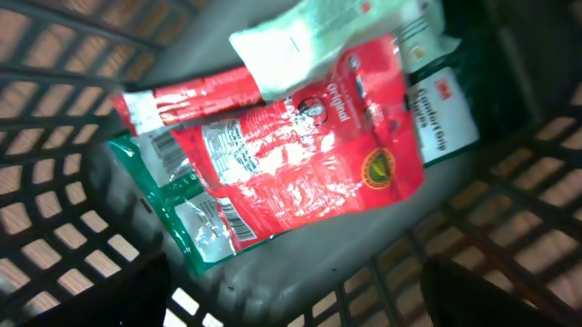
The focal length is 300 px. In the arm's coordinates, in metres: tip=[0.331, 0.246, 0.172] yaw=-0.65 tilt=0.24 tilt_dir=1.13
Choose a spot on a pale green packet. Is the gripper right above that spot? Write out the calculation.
Pale green packet: pixel (289, 49)
Spot straight below the gripper: (300, 179)
Gap right in the picture ≈ -0.008 m
Gap up in the picture ≈ 0.085 m
Picture right, in the arm's axes = (cos(yaw), sin(yaw)) = (cos(-0.65), sin(-0.65)) = (0.796, -0.605)
Picture up, in the arm's axes = (-sin(yaw), cos(yaw)) = (0.605, 0.796)
Move = gap right × picture right + gap up × picture up = -0.008 × (0.796, -0.605) + 0.085 × (0.605, 0.796) = (0.045, 0.073) m
Target = tip + move = (0.331, 0.246) + (0.045, 0.073) = (0.376, 0.319) m
Length of the move = √(0.045² + 0.073²) = 0.086 m
Lined up (within 0.02 m)? 0.086 ≥ 0.02, so no
